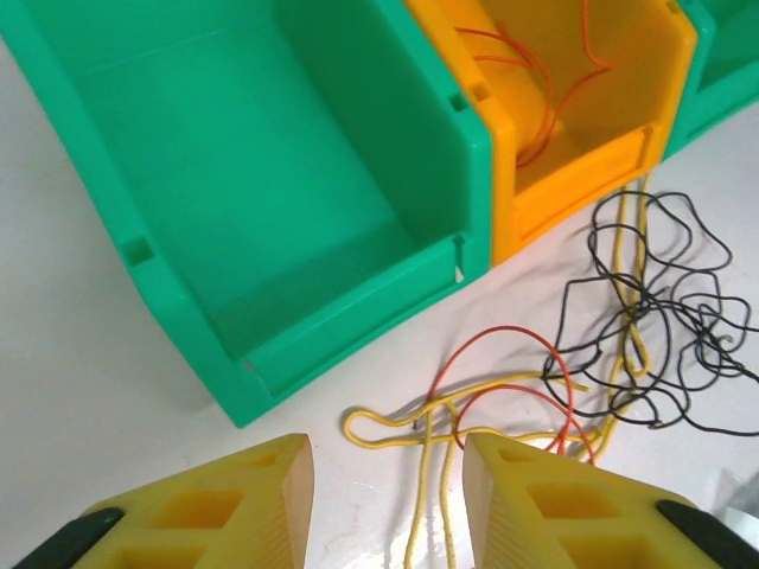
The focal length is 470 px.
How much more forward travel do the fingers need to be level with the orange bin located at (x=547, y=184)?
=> Roughly 132 mm.
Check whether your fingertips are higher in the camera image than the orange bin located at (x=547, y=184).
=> No.
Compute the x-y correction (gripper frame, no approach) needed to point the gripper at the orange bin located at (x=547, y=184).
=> 70 mm to the right; 24 mm up.
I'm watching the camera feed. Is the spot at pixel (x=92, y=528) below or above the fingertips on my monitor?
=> Below.
